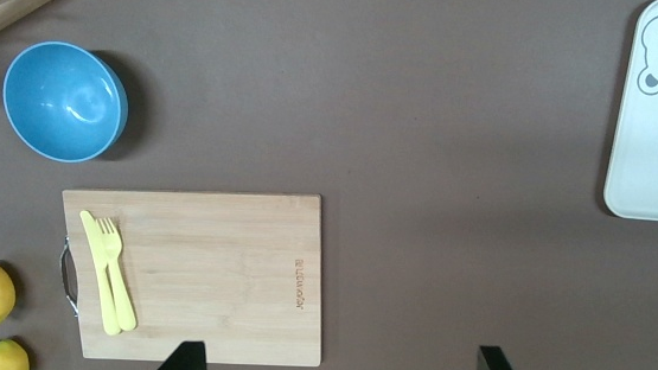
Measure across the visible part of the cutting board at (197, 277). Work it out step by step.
Real size ≈ 32.6 cm
Opposite edges: (75, 275), (320, 280)
Size in pixels = √((320 - 75)² + (280 - 275)²) = 245 px
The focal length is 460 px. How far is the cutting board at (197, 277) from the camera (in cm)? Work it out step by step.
Distance = focal length · real size / size in pixels = 460 · 32.6 / 245 = 61.2 cm
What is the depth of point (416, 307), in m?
0.622
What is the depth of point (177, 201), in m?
0.582
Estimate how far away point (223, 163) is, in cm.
58.4
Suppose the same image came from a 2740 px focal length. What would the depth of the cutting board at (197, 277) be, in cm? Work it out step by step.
Distance = focal length · real size / size in pixels = 2740 · 32.6 / 245 = 364.6 cm
